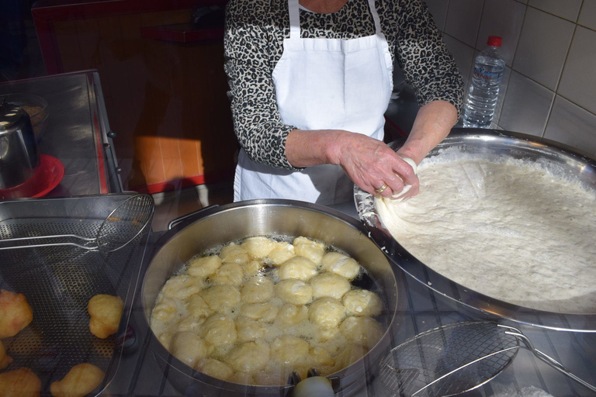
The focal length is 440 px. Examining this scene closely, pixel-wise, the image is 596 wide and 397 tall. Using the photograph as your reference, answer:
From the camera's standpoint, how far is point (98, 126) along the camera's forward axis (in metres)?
1.52

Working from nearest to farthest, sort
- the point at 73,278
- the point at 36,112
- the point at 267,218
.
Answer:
the point at 73,278 < the point at 267,218 < the point at 36,112

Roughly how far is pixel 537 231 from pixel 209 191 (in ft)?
8.11

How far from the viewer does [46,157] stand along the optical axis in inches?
49.9

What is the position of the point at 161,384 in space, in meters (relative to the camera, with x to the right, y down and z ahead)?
(-0.22, 0.30, 0.70)

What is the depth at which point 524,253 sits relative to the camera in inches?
40.6

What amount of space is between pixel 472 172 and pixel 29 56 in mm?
1909

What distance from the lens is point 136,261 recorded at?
88cm

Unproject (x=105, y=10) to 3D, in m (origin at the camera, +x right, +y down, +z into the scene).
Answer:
(-1.12, -1.09, 2.55)

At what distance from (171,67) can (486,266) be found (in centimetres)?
241

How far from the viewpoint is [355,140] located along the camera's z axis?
1064 millimetres

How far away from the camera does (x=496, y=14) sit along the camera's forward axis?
165cm

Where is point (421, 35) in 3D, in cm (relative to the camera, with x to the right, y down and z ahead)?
(41, -54, 145)

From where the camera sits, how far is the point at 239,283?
1.00 metres

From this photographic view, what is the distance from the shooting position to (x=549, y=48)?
143cm

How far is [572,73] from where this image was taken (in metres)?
1.34

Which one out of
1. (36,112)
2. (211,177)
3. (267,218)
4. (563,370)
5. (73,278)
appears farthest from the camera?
(211,177)

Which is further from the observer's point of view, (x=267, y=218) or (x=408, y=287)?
(x=267, y=218)

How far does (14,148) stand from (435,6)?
185cm

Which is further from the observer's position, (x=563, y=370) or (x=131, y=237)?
(x=131, y=237)

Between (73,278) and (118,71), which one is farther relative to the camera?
(118,71)

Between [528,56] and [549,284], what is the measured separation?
93 cm

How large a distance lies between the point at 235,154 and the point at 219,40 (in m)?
0.73
